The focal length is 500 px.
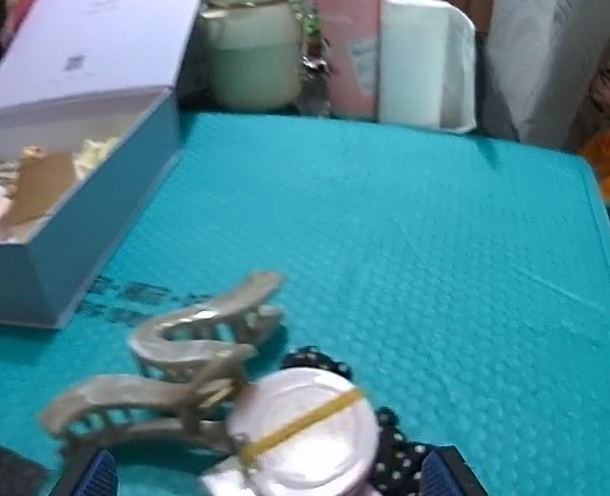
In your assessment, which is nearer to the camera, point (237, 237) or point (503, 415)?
point (503, 415)

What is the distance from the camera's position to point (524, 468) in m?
0.17

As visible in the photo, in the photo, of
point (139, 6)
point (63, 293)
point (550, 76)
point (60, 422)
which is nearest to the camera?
point (60, 422)

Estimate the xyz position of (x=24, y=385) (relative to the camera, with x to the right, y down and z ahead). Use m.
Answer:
(-0.141, 0.066, 0.217)

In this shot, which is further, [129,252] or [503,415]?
[129,252]

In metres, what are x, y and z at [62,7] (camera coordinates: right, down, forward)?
(-0.258, -0.275, 0.463)

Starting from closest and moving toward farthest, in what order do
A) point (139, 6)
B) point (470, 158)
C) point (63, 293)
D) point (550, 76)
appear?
1. point (63, 293)
2. point (470, 158)
3. point (139, 6)
4. point (550, 76)

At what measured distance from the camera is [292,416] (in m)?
0.17

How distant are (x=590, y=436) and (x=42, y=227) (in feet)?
0.92

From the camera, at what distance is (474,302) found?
255 mm

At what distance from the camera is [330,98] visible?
49.2cm

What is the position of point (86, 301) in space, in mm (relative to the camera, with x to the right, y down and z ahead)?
(-125, 29, 268)

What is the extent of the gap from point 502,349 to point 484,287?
0.149 ft

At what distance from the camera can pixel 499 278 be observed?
0.885 feet

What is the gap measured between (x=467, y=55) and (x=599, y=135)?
1.82 meters

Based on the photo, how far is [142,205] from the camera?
346mm

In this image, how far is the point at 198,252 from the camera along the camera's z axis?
0.30 m

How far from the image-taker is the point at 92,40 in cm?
42.9

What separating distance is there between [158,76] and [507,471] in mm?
380

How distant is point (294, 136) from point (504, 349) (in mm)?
260

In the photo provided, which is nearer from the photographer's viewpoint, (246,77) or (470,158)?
(470,158)

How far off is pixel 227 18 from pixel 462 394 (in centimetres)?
38.9

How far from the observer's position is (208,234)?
12.47 inches
